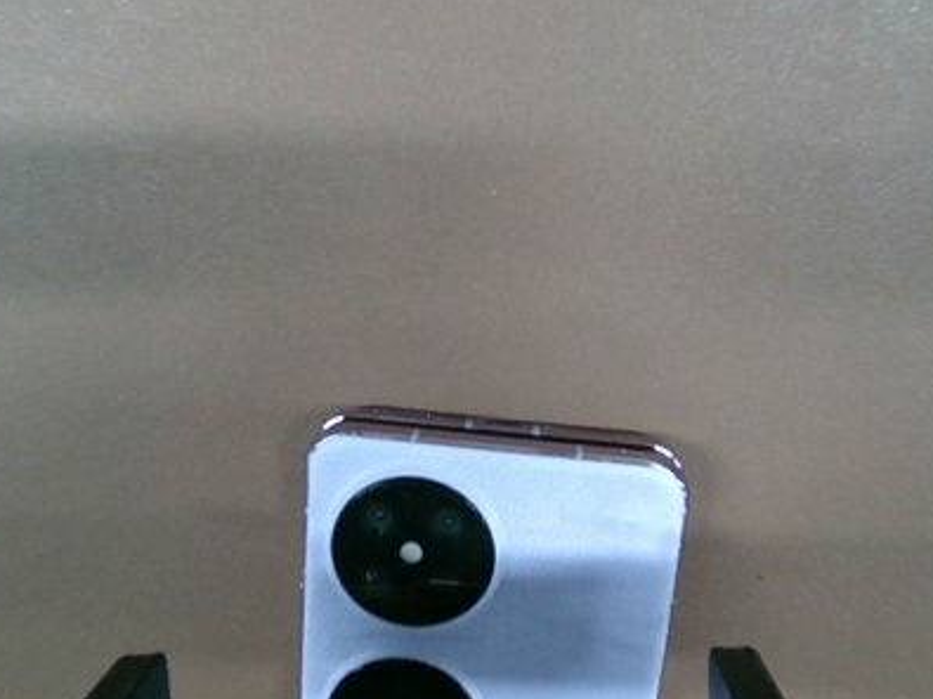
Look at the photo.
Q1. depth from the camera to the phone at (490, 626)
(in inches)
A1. 7.0

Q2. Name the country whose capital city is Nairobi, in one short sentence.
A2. Nairobi is the capital of Kenya.

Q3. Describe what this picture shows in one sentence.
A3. A pale phone with large round black camera areas lies on a plain brownish surface, with the dark tips of a gripper visible at the bottom on either side.

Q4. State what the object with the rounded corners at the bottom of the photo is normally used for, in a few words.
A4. Making calls and taking photos

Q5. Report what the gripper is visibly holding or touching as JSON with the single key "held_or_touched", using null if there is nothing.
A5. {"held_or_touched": null}

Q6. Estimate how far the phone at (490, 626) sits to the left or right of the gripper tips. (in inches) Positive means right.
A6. 0.3

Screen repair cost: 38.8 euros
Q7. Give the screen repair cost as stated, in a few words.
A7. 38.8 euros

